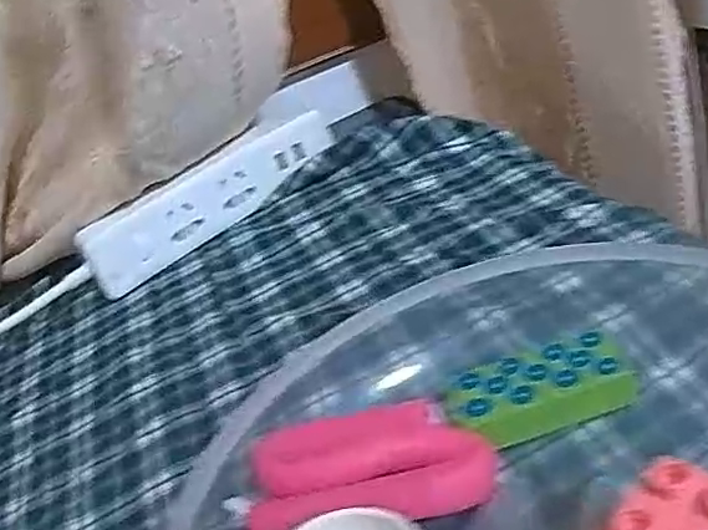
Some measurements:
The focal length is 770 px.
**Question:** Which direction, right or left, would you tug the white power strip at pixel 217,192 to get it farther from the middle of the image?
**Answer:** Left.

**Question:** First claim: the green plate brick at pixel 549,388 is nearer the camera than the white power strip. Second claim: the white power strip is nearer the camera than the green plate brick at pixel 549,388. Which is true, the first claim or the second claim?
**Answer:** The first claim.

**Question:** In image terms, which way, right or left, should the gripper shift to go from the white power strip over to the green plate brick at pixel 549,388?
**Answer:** Right.

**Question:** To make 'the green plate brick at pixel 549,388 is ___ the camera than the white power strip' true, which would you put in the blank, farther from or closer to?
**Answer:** Closer to.

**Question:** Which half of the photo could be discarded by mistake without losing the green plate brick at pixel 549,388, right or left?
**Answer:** Left.

